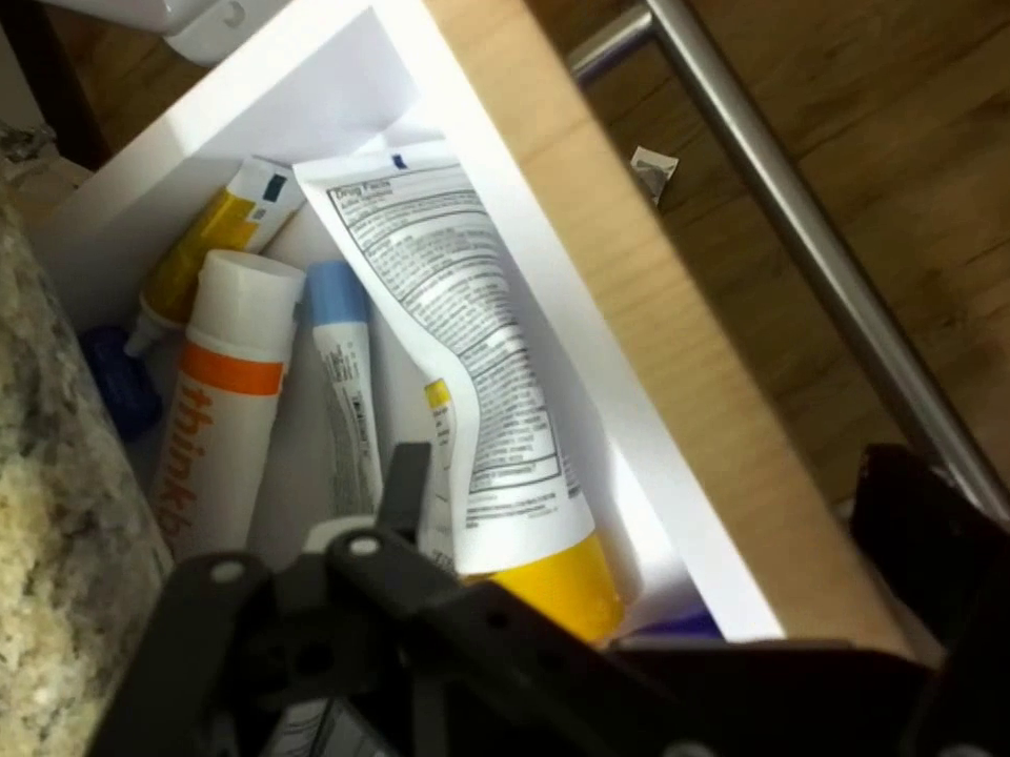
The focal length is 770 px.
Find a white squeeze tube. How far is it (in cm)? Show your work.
Location: (238, 334)
Opposite edges: (174, 397), (272, 420)
Size in the image = √((272 − 174)² + (420 − 397)²) = 101 px
True size ≈ 3.2 cm
Distance from the camera = focal length × true size ÷ size in the image = 770 × 3.2 ÷ 101 = 24.4 cm
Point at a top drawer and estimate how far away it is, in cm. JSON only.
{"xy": [299, 96], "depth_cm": 22.2}
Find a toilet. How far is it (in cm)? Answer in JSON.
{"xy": [215, 35], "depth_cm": 120.0}
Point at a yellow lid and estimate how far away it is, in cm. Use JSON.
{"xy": [566, 587], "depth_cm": 20.6}
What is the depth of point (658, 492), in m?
0.157
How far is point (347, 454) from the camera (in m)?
0.248
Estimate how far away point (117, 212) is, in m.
0.233
